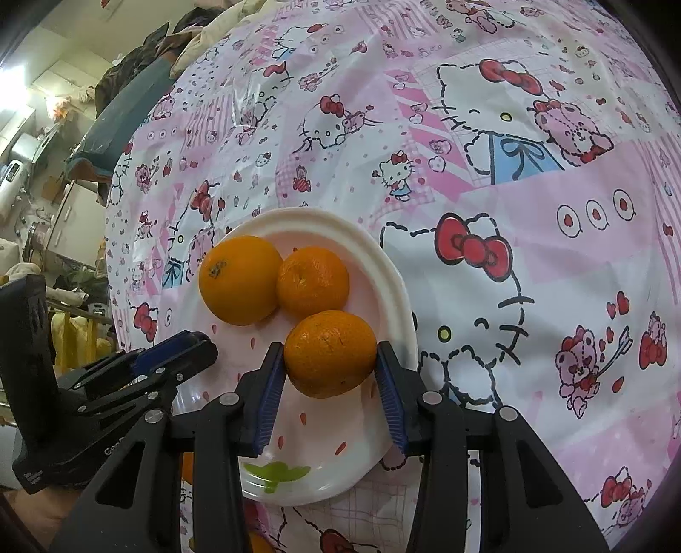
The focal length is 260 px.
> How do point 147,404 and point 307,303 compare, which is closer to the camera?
From the camera's viewpoint, the closer of point 147,404 and point 307,303 is point 147,404.
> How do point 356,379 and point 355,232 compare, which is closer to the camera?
From the camera's viewpoint, the closer of point 356,379 and point 355,232 is point 356,379.
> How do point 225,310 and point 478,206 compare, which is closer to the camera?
From the camera's viewpoint, the closer of point 225,310 and point 478,206 is point 478,206.
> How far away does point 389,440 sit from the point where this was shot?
The camera is separated from point 389,440 by 10.2 centimetres.
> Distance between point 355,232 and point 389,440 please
The direct distance between point 355,232 and point 389,440 works out to 11.0 centimetres.
